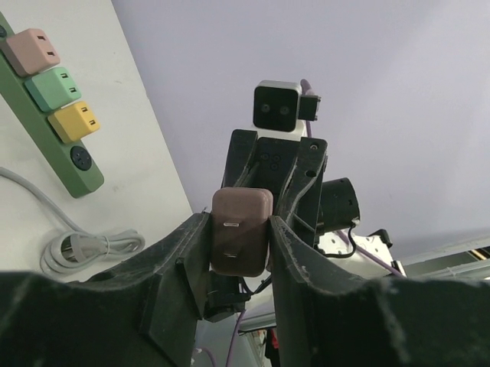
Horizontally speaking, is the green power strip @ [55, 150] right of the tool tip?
No

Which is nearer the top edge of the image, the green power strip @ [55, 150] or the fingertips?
The green power strip @ [55, 150]

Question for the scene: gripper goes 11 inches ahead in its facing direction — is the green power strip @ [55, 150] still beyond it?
No

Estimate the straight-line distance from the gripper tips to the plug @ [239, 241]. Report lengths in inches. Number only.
0.7

